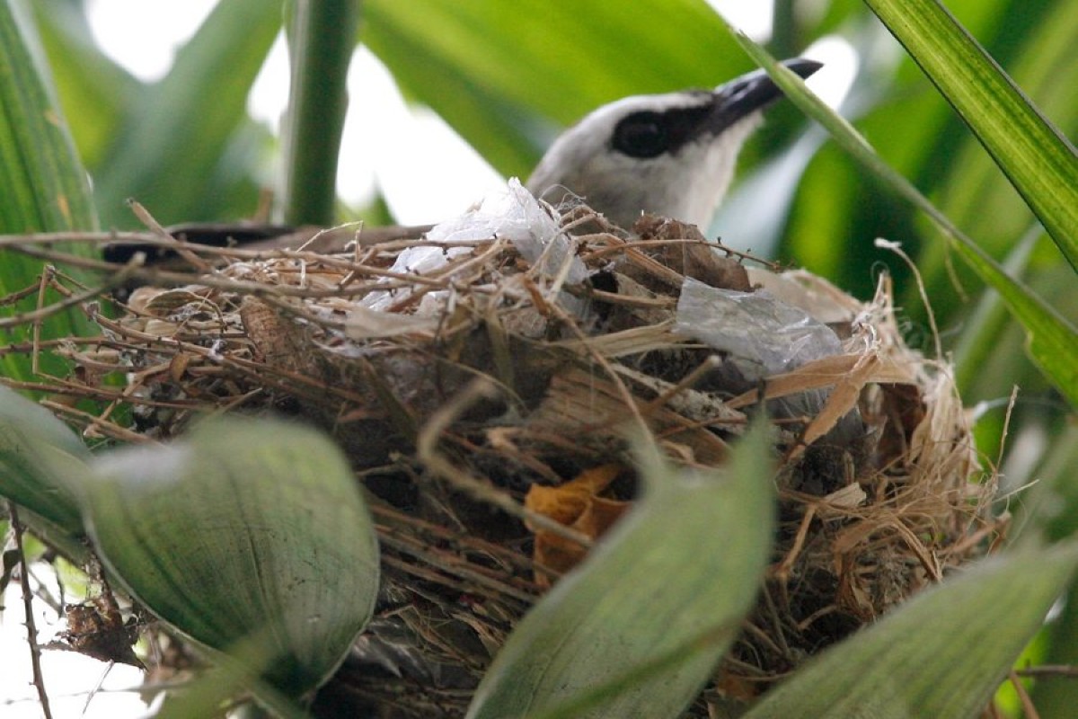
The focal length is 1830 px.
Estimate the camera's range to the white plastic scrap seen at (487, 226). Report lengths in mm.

278

